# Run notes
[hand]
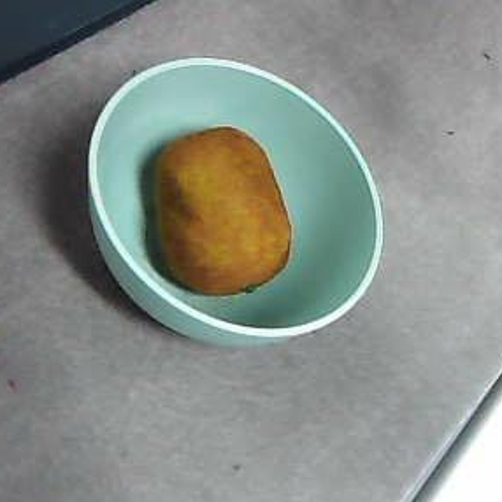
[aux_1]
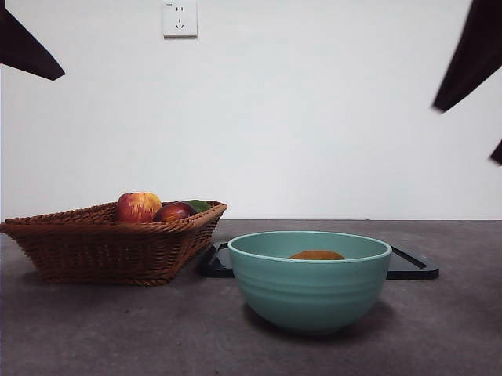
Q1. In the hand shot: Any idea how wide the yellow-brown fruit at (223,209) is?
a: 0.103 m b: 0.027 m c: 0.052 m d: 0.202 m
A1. c

